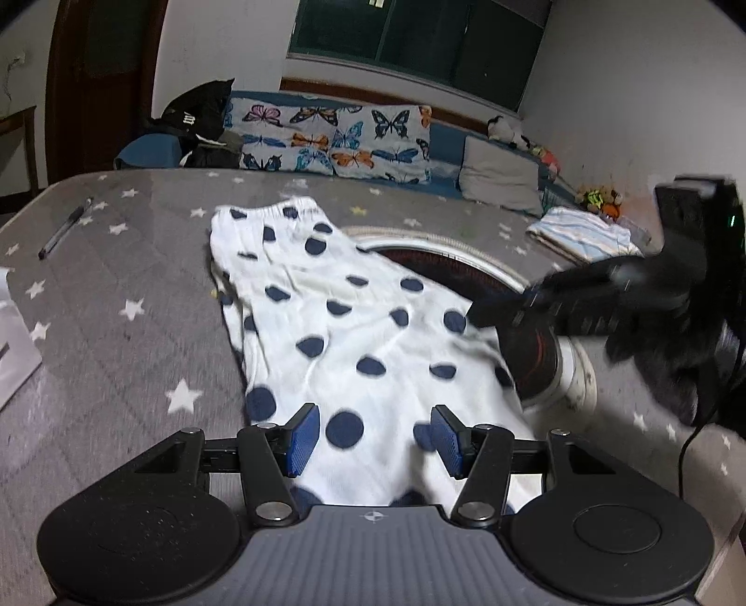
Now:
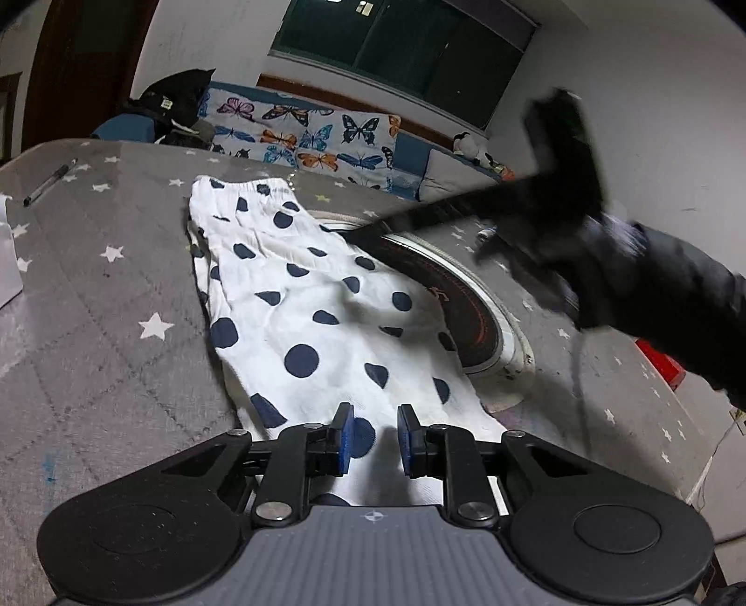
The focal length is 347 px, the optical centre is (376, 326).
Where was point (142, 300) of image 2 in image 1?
[167, 365]
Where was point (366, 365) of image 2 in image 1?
[416, 427]
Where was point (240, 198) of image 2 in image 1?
[266, 227]
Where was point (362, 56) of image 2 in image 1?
[382, 48]
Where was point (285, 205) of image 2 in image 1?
[316, 229]
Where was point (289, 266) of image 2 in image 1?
[329, 303]
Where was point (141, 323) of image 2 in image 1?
[167, 393]
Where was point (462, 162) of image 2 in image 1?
[499, 147]
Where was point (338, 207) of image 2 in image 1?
[376, 219]
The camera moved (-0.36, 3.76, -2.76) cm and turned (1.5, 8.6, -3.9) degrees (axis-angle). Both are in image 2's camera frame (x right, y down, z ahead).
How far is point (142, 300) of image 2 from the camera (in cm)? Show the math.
In image 1: (167, 365)
Lens distortion: too large to triangulate
Depth by eye: about 20.1 cm
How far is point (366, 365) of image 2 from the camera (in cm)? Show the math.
In image 1: (416, 427)
Lens distortion: small
With the camera's turn undone = (416, 427) rotated by (-1.5, -8.6, 3.9) degrees = (357, 437)
Shift in y = 437 - 365 = 72 px
Pixels from centre = 437 - 326 = 111 px
Depth = (focal length * move down - pixels from centre * move ahead) / shift = (347 * 3.76 - 111 * (-2.76)) / 72 = (1304.72 - (-306.36)) / 72 = 1611.08 / 72 = 22.4 cm
